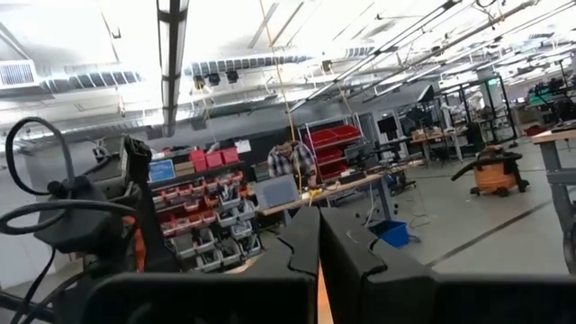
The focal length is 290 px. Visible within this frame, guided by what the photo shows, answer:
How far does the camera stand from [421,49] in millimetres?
4876

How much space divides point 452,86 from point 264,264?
5.635 metres

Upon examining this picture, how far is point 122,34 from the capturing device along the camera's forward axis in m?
3.076

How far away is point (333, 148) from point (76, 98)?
11.709 feet

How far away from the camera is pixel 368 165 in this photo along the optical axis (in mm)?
3506

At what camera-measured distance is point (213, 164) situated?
241.6 centimetres

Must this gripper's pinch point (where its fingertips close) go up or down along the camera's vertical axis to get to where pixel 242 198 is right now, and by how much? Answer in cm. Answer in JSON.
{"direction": "down", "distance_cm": 27.3}

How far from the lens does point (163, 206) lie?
7.533 ft

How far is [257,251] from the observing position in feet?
7.709

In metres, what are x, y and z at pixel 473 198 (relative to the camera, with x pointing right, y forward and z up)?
(2.344, 3.683, -0.440)

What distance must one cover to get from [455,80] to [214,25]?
3.902 m

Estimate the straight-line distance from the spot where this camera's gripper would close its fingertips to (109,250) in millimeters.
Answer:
320

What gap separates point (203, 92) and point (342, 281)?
15.431 ft

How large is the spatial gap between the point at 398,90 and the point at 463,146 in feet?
4.700

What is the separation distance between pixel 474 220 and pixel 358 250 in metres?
3.530

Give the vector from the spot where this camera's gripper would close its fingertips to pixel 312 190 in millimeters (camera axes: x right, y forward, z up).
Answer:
(201, 2575, -225)

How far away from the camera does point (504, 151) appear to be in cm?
358.1

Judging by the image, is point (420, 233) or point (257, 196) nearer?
point (257, 196)

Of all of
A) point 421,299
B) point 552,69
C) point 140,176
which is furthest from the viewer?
point 552,69

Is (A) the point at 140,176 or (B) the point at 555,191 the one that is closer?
(A) the point at 140,176

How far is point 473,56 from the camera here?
467.5 centimetres

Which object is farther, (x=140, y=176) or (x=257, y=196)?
(x=257, y=196)

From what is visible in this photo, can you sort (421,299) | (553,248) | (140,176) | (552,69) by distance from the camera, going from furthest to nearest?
(552,69) → (553,248) → (140,176) → (421,299)

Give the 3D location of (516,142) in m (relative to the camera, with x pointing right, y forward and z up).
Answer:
(3.522, 4.490, 0.330)

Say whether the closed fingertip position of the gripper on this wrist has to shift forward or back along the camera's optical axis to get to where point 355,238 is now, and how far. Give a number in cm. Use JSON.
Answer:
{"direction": "back", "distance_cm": 3.5}

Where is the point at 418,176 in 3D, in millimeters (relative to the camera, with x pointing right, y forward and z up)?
(2366, 5323, -238)

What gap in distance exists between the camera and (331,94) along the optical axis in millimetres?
5156
